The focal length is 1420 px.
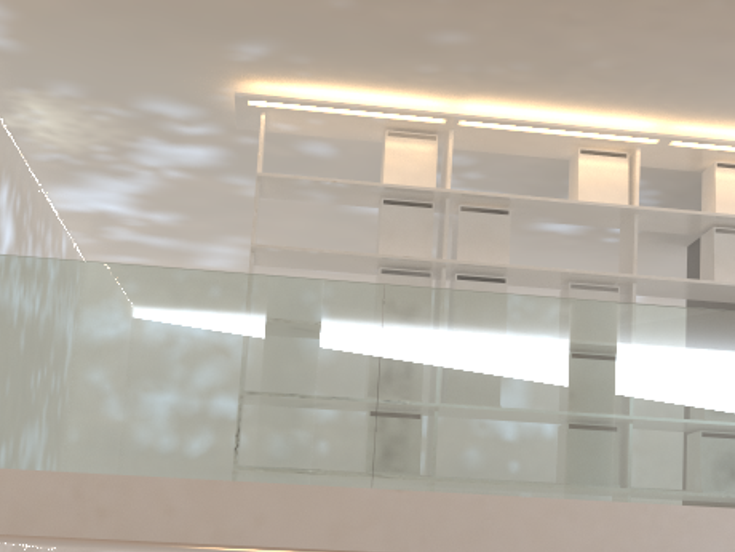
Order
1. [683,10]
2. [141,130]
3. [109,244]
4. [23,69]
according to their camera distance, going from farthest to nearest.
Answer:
[109,244] > [141,130] > [23,69] > [683,10]

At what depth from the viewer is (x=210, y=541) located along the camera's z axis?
196 inches

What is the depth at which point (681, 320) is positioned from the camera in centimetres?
537

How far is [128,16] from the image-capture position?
19.1 feet

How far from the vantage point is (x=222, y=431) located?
5.17 metres

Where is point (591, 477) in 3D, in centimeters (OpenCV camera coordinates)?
(84, 75, 522)

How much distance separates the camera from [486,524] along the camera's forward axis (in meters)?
5.06

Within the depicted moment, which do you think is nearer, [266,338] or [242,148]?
[266,338]

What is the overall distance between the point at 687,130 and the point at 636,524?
7.55ft

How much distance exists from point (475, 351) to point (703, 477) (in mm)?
991

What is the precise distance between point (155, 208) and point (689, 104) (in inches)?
149

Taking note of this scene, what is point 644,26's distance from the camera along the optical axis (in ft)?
17.9

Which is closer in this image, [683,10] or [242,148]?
[683,10]

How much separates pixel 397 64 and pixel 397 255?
91cm

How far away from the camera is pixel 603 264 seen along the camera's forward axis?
9569 millimetres

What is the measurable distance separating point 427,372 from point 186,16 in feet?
5.72

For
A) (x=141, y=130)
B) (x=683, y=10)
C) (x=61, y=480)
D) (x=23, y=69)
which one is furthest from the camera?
(x=141, y=130)

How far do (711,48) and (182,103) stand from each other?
255cm

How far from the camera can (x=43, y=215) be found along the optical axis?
28.7 ft

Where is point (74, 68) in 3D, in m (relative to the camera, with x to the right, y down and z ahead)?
(-1.29, -0.92, 6.47)

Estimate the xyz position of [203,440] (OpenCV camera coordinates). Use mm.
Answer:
(-583, 592, 5161)

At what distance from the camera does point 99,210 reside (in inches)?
356
